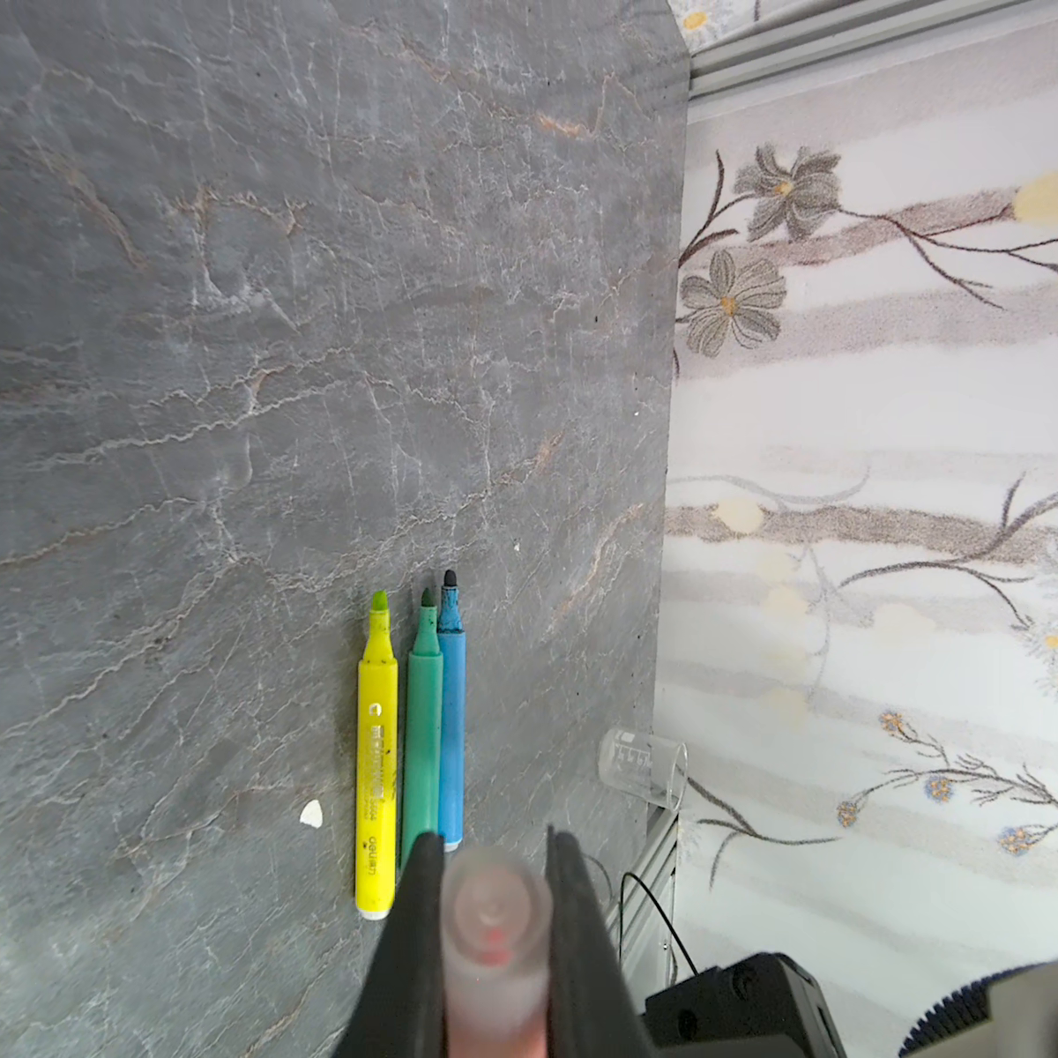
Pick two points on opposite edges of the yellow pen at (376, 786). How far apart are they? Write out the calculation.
Actual size ≈ 12.0 cm
Edges: (375, 920), (378, 592)
Apparent size = √((378 − 375)² + (920 − 592)²) = 328 px
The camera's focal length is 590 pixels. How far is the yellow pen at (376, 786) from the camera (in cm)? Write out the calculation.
Depth = focal length × actual size / apparent size = 590 × 12.0 / 328 = 21.6 cm
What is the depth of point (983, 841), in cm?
52.9
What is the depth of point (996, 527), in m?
0.509
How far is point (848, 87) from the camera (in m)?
0.545
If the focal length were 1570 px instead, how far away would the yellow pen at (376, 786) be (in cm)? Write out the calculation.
Depth = focal length × actual size / apparent size = 1570 × 12.0 / 328 = 57.4 cm
